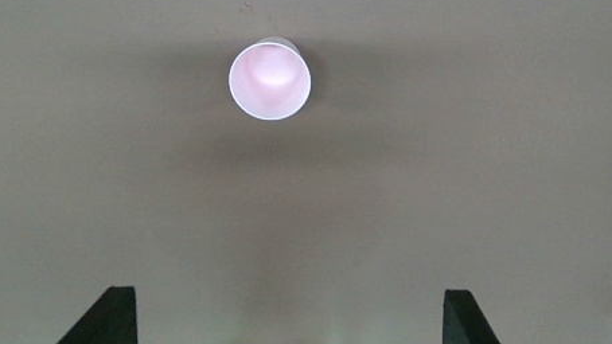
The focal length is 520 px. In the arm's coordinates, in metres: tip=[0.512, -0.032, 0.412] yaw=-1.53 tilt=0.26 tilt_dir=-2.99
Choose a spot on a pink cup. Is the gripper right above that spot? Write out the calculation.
Pink cup: at (269, 74)
Spot straight below the gripper: (303, 29)
Offset right in the picture ≈ -0.037 m
Offset up in the picture ≈ -0.045 m
Picture right, in the arm's axes = (cos(yaw), sin(yaw)) = (cos(-1.53), sin(-1.53)) = (0.041, -0.999)
Picture up, in the arm's axes = (-sin(yaw), cos(yaw)) = (0.999, 0.041)
Move = offset right × picture right + offset up × picture up = -0.037 × (0.041, -0.999) + (-0.045) × (0.999, 0.041) = (-0.046, 0.035) m
Target = tip + move = (0.512, -0.032) + (-0.046, 0.035) = (0.466, 0.003) m
Distance to move = √((-0.046)² + 0.035²) = 0.058 m
Lined up (within 0.02 m)? 0.058 ≥ 0.02, so no
